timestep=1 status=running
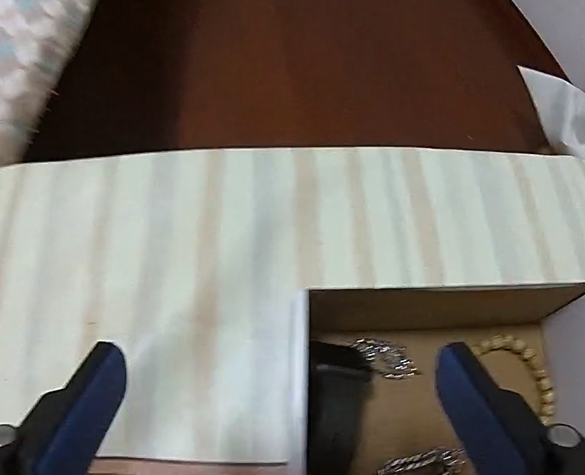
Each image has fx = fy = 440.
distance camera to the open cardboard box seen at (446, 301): 8.4 inches
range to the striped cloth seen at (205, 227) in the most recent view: 11.2 inches
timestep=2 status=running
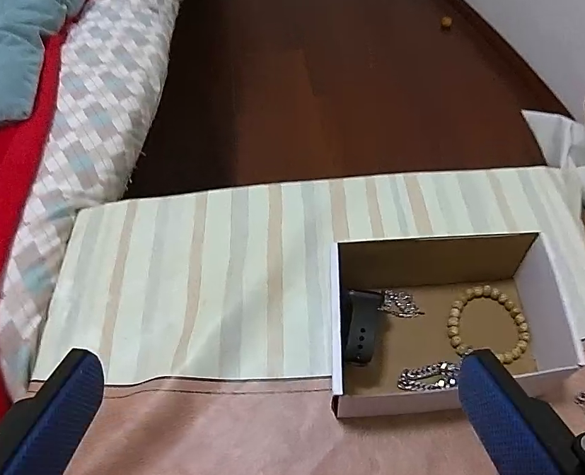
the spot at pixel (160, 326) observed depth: 14.7 inches
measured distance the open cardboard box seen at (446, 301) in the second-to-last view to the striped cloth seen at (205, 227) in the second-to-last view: 6.3 inches
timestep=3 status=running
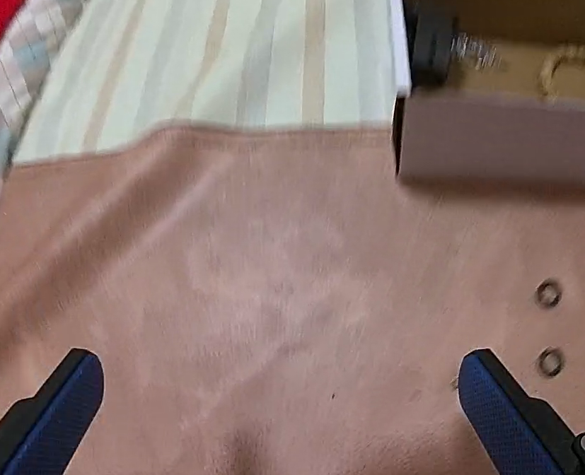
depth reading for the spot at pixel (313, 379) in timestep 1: 7.8 inches
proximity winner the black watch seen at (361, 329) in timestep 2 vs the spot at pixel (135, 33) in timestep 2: the black watch seen at (361, 329) in timestep 2
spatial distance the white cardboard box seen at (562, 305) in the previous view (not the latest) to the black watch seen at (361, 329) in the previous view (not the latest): 6.2 inches
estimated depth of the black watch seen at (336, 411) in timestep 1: 7.4 inches
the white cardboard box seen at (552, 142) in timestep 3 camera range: 6.9 inches
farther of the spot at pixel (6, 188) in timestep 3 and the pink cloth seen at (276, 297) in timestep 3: the spot at pixel (6, 188) in timestep 3
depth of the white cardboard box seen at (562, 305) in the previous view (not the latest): 11.0 inches
